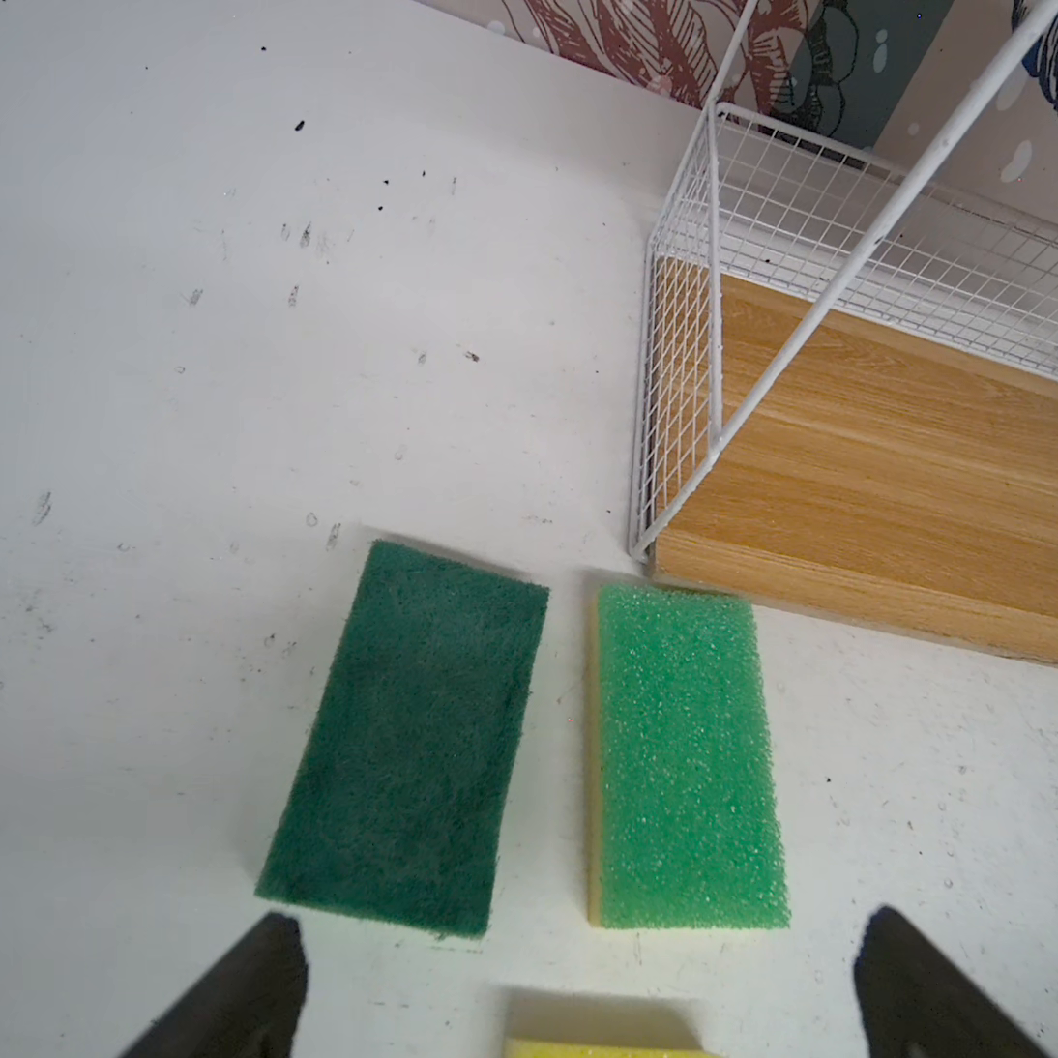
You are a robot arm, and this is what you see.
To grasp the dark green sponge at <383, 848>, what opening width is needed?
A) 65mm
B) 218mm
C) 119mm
A
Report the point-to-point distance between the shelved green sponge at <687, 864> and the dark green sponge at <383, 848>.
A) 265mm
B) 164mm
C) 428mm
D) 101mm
D
